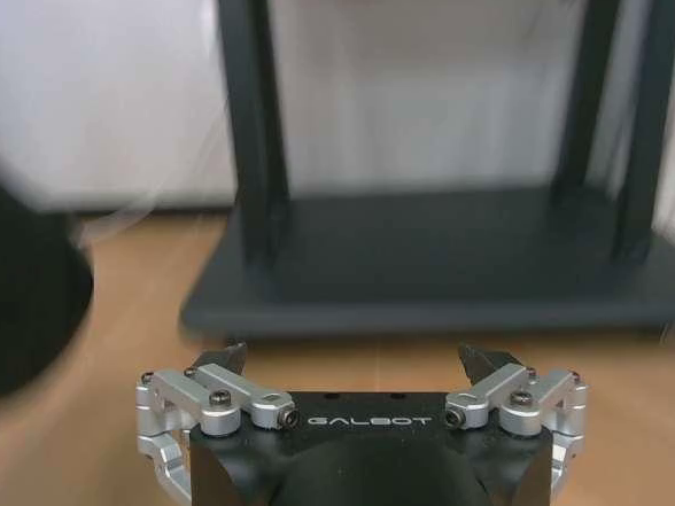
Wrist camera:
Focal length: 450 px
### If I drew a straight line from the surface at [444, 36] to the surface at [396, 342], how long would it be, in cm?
I get 55.0 centimeters.

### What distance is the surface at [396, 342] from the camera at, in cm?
About 63.0 centimeters.

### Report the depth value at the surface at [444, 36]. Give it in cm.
Looks like 79.7 centimeters.

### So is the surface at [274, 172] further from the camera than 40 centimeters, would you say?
yes

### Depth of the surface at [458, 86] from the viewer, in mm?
Somewhere near 837 millimeters.

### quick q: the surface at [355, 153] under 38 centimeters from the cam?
no

